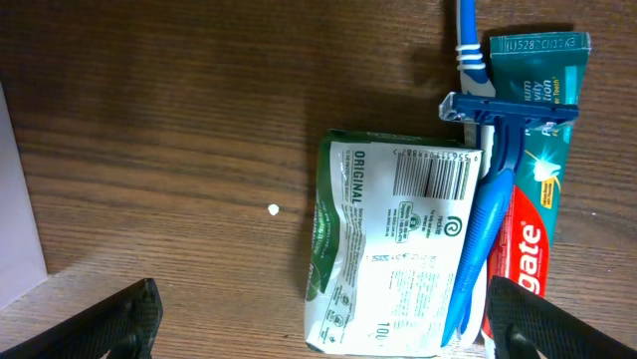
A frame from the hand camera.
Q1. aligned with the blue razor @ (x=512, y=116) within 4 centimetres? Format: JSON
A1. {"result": false}

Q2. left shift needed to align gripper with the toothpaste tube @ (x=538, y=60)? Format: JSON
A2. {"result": false}

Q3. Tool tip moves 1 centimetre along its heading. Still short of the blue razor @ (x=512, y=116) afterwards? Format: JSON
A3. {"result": true}

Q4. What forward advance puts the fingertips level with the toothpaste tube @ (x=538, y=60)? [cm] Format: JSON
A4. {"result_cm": 5.5}

